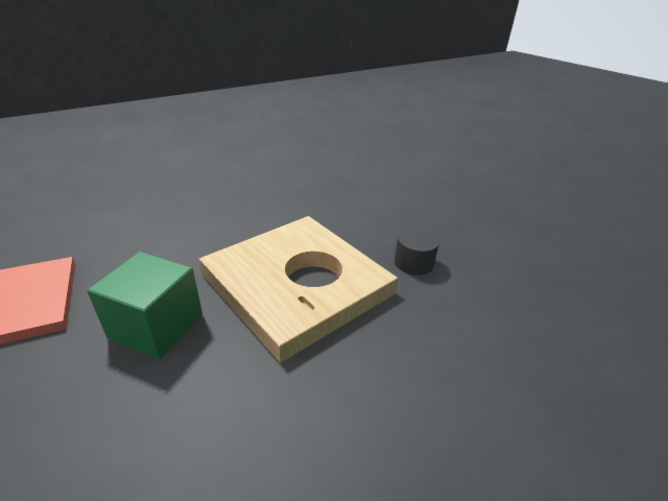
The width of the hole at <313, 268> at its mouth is 3.9 cm.
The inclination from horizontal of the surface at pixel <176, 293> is 90 degrees.
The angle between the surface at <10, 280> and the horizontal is 0 degrees.
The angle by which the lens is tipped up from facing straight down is 54 degrees.
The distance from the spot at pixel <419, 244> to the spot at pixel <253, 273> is 11.7 cm.
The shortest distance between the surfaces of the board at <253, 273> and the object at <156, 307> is 1.7 cm.
